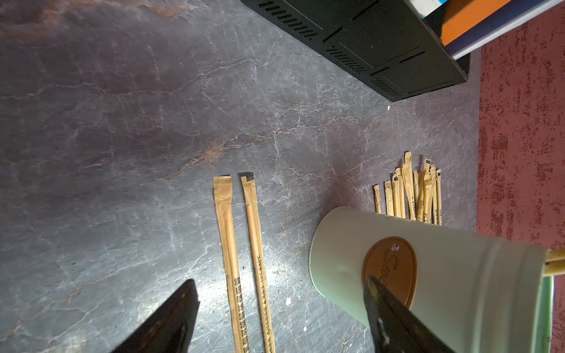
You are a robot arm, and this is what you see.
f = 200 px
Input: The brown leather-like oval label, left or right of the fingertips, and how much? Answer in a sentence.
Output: The off-center distance of the brown leather-like oval label from the gripper centerline is 8.5 centimetres to the right.
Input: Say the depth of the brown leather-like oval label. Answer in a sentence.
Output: The photo places the brown leather-like oval label at a depth of 15.4 centimetres.
